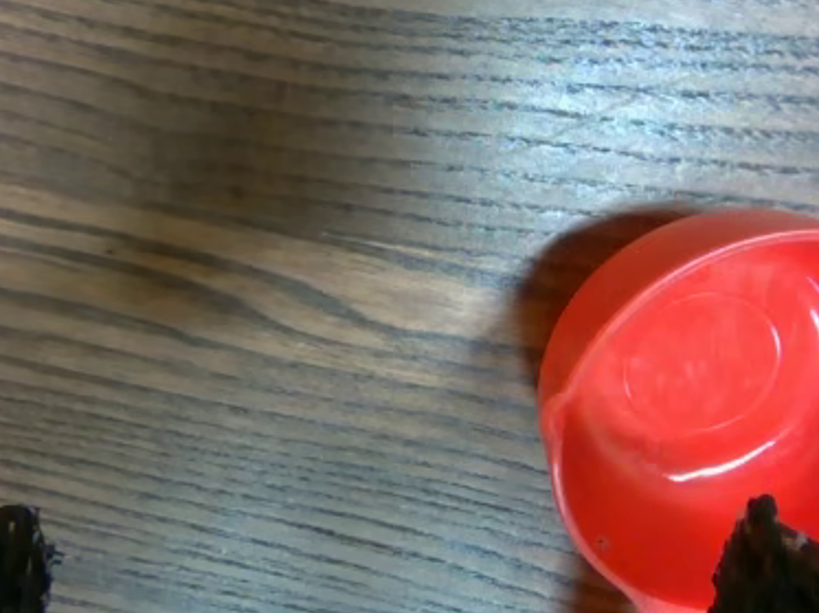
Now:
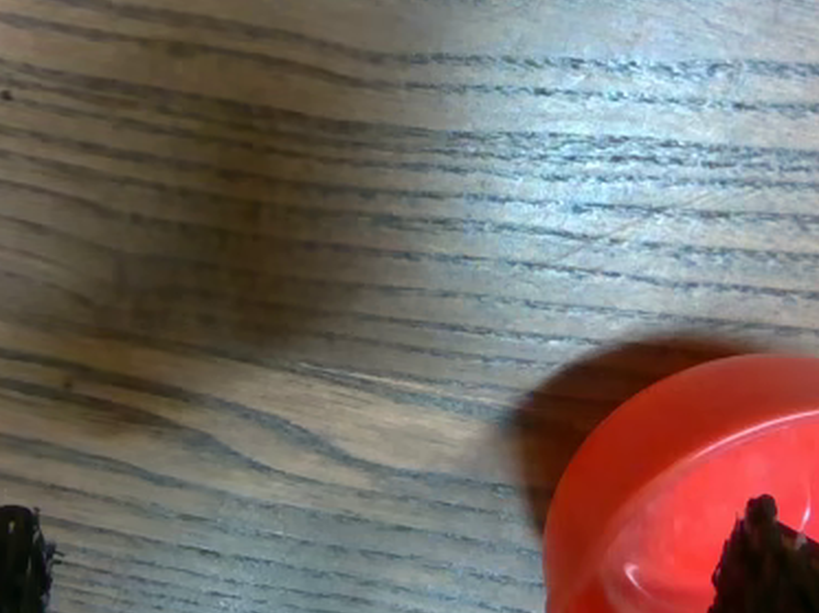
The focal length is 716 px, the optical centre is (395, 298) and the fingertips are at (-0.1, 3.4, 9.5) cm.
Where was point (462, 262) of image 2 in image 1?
[467, 138]
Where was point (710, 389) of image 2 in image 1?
[679, 235]
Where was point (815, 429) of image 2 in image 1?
[774, 269]
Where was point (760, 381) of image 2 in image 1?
[730, 225]
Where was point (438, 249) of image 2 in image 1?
[445, 126]
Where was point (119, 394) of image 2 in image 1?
[157, 261]
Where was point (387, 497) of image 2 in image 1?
[399, 357]
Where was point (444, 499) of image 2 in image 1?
[450, 359]
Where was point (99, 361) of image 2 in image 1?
[139, 230]
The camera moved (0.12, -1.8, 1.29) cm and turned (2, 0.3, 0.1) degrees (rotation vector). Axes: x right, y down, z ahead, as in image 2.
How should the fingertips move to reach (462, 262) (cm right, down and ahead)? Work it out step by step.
In image 1: (467, 138)
Lens distortion: small
With the camera's turn undone = (467, 138) rotated by (-2, -0.3, -0.1) degrees = (462, 164)
Disparity in y = 164 - 262 = -98 px
Pixels from centre = 164 - 298 = -134 px
Depth = (focal length * move down - pixels from centre * move ahead) / disparity = (716 * (-1.8) - (-134) * 1.29) / (-98) = (-1288.8 - (-172.86)) / (-98) = -1115.94 / (-98) = 11.4 cm
Right of the camera = (x - centre x) * depth / focal length = (462 - 395) * 11.4 / 716 = 1.1 cm
Down from the camera = (y - centre y) * depth / focal length = (262 - 298) * 11.4 / 716 = -0.6 cm
From the fingertips = (right, down, depth) - fingertips = (1.1, -0.6, 11.4) - (-0.1, 3.4, 9.5) = (1.2, -4.0, 1.9) cm
Between the fingers? no
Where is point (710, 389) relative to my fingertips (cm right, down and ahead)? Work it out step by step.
In image 1: (679, 235)
Lens distortion: small
With the camera's turn undone = (679, 235) rotated by (-2, -0.3, -0.1) degrees = (674, 260)
Disparity in y = 260 - 389 = -129 px
Pixels from centre = 260 - 298 = -38 px
Depth = (focal length * move down - pixels from centre * move ahead) / disparity = (716 * (-1.8) - (-38) * 1.29) / (-129) = (-1288.8 - (-49.02)) / (-129) = -1239.78 / (-129) = 9.6 cm
Right of the camera = (x - centre x) * depth / focal length = (710 - 395) * 9.6 / 716 = 4.2 cm
Down from the camera = (y - centre y) * depth / focal length = (389 - 298) * 9.6 / 716 = 1.2 cm
From the fingertips = (right, down, depth) - fingertips = (4.2, 1.2, 9.6) - (-0.1, 3.4, 9.5) = (4.3, -2.2, 0.1) cm
Between the fingers? no
